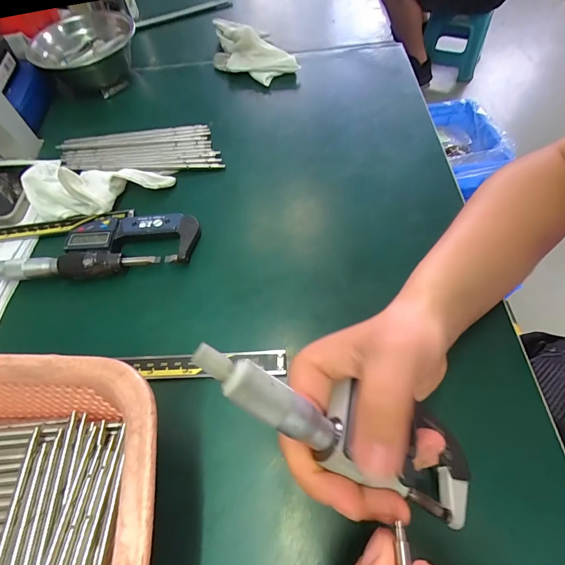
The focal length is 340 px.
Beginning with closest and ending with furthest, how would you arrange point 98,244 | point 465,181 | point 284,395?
point 284,395, point 98,244, point 465,181

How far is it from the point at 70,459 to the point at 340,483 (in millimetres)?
154

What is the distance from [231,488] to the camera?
0.210 metres

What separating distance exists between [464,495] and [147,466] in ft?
0.518

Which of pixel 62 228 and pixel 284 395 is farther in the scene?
pixel 62 228

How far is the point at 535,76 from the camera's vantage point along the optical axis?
5.595ft

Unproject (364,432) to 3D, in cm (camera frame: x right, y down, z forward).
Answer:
(3.2, 5.8, 13.2)

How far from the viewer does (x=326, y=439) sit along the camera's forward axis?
0.147 metres

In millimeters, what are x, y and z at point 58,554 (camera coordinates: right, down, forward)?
(-113, 137, 173)

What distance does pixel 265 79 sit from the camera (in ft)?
1.279

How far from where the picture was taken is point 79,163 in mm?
349

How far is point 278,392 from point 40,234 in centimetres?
29.3

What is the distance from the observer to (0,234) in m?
0.313

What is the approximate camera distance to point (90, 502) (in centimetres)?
18.1

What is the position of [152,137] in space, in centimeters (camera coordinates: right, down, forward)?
(-14.0, -15.7, 36.9)

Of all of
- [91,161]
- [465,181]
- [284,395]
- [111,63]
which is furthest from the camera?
[465,181]

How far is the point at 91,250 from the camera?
0.284 metres

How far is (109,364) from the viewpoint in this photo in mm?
177

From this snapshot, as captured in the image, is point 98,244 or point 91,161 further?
point 91,161

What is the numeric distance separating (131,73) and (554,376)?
58.1cm

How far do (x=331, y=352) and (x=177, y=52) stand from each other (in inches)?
20.52

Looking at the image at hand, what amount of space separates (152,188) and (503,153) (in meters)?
0.930

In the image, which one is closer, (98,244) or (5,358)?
(5,358)
